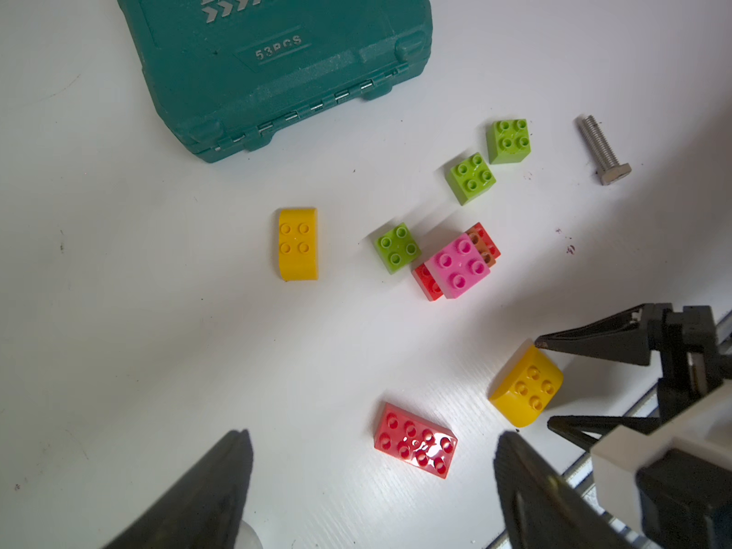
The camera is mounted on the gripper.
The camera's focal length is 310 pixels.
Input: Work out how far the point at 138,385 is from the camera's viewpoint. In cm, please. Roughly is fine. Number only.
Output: 27
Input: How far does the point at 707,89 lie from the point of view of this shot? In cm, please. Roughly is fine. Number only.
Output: 30
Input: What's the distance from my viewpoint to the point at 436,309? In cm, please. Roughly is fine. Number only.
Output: 28
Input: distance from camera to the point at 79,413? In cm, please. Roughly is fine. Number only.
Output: 27
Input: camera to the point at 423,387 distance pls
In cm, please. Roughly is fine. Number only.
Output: 27
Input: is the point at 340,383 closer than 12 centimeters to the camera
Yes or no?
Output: no
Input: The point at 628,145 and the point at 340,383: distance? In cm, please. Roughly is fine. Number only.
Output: 35
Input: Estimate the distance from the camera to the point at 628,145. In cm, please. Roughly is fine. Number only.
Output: 30
